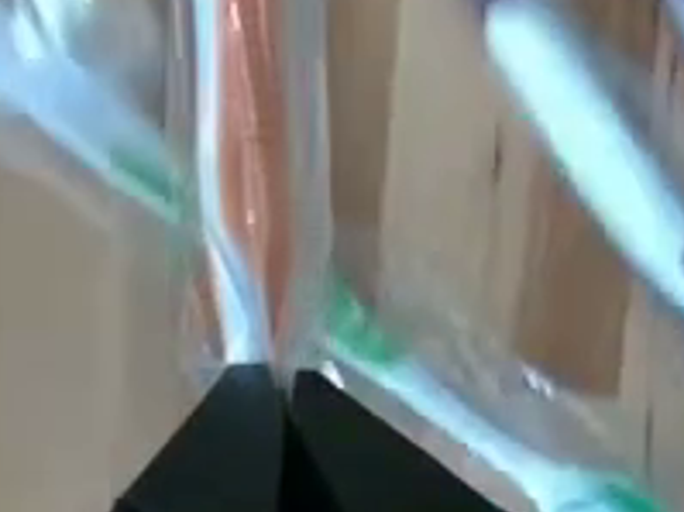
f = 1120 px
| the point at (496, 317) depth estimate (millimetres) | 211 |
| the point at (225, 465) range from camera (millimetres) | 83 |
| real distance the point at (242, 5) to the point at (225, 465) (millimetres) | 129 |
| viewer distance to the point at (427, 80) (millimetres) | 204 |
